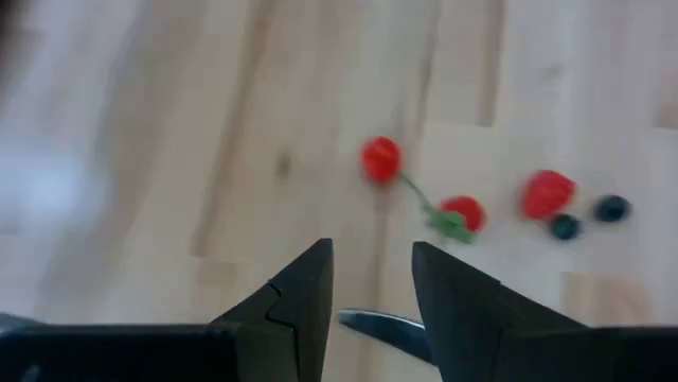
Find the depth of the point at (463, 329). [cm]
7.1 centimetres
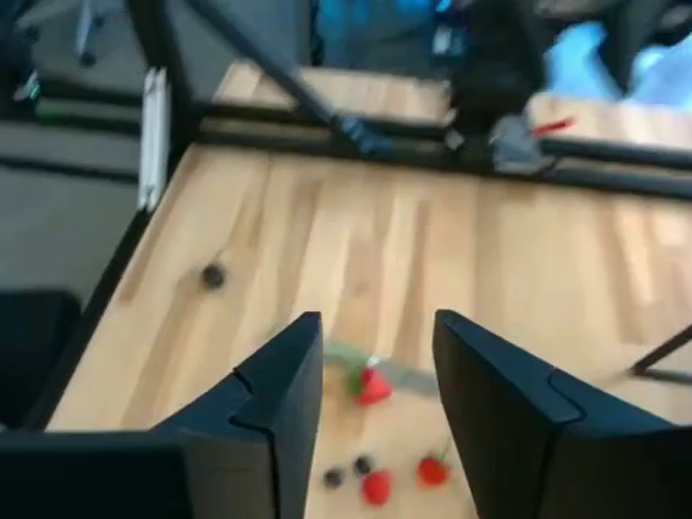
Find the depth of the point at (389, 297). [cm]
48.6 centimetres
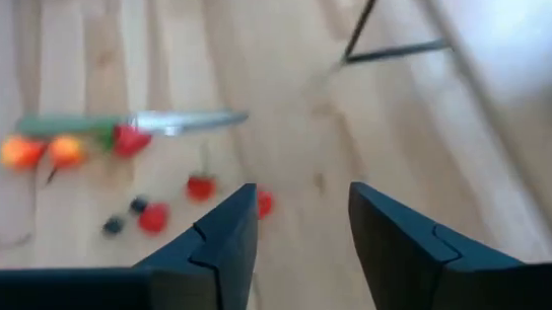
Find the depth of the point at (338, 172). [cm]
33.0 centimetres
